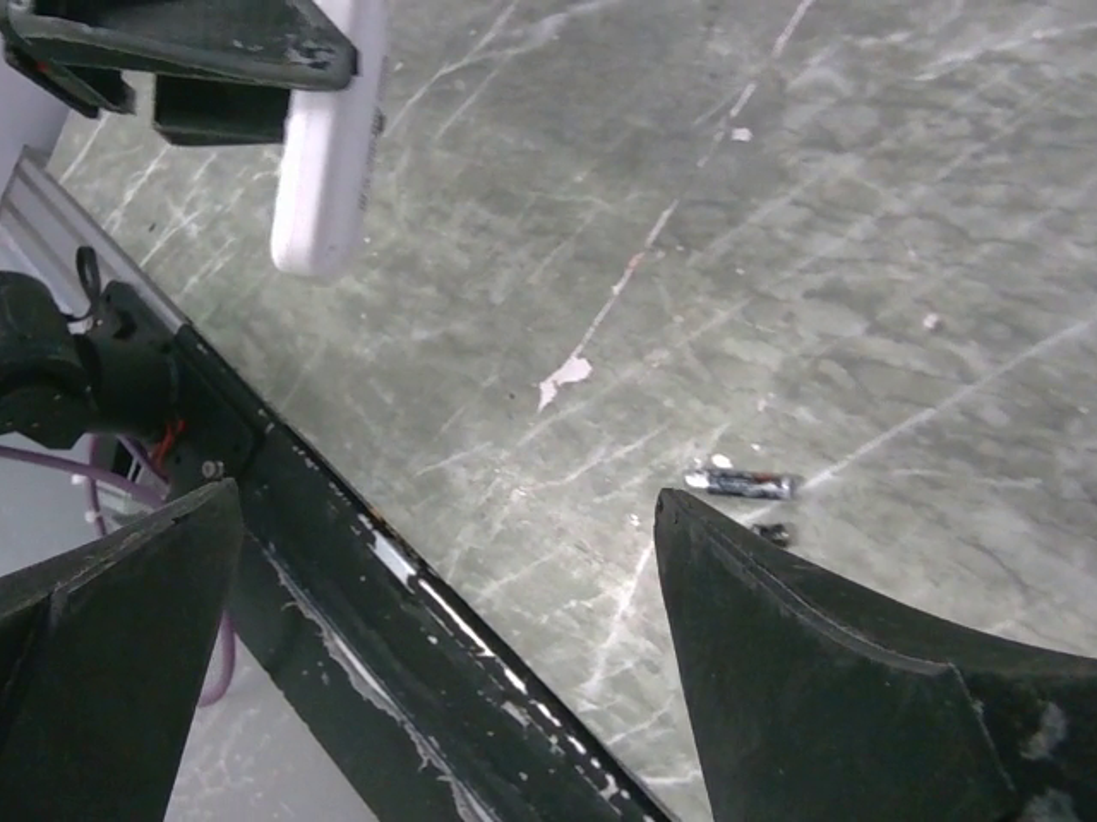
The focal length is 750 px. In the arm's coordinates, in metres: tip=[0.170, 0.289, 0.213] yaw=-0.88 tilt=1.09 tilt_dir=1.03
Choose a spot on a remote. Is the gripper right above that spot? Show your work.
Remote: pixel (324, 154)
Where the gripper would land: (719, 498)
Gap right in the picture ≈ -0.056 m
Gap up in the picture ≈ 0.096 m
Picture right, in the arm's axes = (cos(yaw), sin(yaw)) = (cos(-0.88), sin(-0.88)) = (0.637, -0.771)
Picture up, in the arm's axes = (-sin(yaw), cos(yaw)) = (0.771, 0.637)
Move = gap right · picture right + gap up · picture up = -0.056 · (0.637, -0.771) + 0.096 · (0.771, 0.637) = (0.038, 0.104) m
Target = tip + move = (0.170, 0.289) + (0.038, 0.104) = (0.208, 0.393) m
Distance to move = √(0.038² + 0.104²) = 0.111 m
Lined up (within 0.02 m)? 0.111 ≥ 0.02, so no
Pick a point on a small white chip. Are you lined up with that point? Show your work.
Small white chip: pixel (566, 370)
Where the gripper would land: (719, 498)
Gap right in the picture ≈ -0.070 m
Gap up in the picture ≈ 0.060 m
Picture right, in the arm's axes = (cos(yaw), sin(yaw)) = (cos(-0.88), sin(-0.88)) = (0.637, -0.771)
Picture up, in the arm's axes = (-sin(yaw), cos(yaw)) = (0.771, 0.637)
Move = gap right · picture right + gap up · picture up = -0.070 · (0.637, -0.771) + 0.060 · (0.771, 0.637) = (0.002, 0.092) m
Target = tip + move = (0.170, 0.289) + (0.002, 0.092) = (0.172, 0.381) m
Distance to move = √(0.002² + 0.092²) = 0.092 m
Lined up (within 0.02 m)? 0.092 ≥ 0.02, so no
